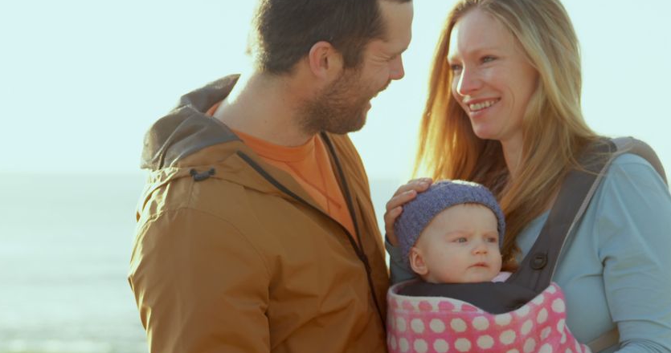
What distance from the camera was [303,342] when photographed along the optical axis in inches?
137

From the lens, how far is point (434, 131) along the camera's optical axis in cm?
464

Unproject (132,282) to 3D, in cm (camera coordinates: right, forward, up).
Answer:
(-64, 336, -34)

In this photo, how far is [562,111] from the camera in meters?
4.01

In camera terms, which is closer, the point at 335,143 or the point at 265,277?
the point at 265,277

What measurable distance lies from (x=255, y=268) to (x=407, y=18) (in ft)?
3.64

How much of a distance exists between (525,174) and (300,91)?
0.93m

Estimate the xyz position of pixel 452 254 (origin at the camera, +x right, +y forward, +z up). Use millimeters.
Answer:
(406, 3713, -273)

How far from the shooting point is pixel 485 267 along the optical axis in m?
3.73

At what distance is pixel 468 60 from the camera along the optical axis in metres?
4.20

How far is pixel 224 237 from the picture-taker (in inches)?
129

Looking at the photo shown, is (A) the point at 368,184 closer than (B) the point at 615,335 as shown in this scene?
No

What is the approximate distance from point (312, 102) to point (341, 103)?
11cm

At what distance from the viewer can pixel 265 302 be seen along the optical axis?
3.38 m

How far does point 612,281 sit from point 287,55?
1360mm

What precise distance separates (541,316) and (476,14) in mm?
1263

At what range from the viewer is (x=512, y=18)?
4069mm

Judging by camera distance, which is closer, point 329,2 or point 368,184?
point 329,2

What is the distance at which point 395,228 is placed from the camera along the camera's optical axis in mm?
3935

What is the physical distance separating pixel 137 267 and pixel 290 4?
3.46ft

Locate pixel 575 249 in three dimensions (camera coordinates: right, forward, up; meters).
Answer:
(0.84, 3.74, -0.26)
